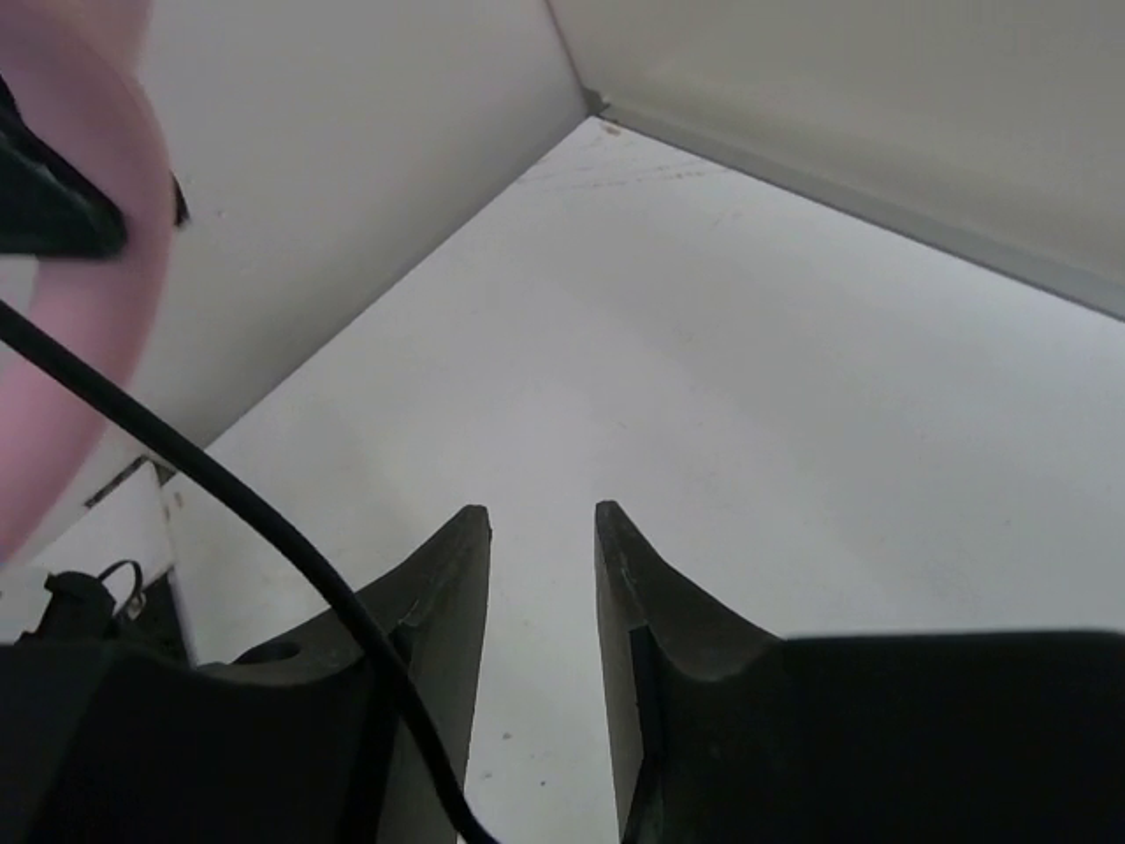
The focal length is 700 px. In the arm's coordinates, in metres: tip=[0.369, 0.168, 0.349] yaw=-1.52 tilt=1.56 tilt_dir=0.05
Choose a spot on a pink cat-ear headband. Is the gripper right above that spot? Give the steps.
Pink cat-ear headband: pixel (67, 51)
Where the gripper would land: (779, 803)
Gap right in the image ≈ -0.048 m
Gap up in the image ≈ 0.049 m
Image right, in the arm's axes = (cos(yaw), sin(yaw)) = (cos(-1.52), sin(-1.52)) = (0.051, -0.999)
Image up, in the arm's axes = (-sin(yaw), cos(yaw)) = (0.999, 0.051)
Move = gap right × image right + gap up × image up = -0.048 × (0.051, -0.999) + 0.049 × (0.999, 0.051) = (0.047, 0.050) m
Goal = tip + move = (0.369, 0.168) + (0.047, 0.050) = (0.416, 0.218) m
Distance to move = √(0.047² + 0.050²) = 0.069 m
Lined up (within 0.02 m)? 0.069 ≥ 0.02, so no
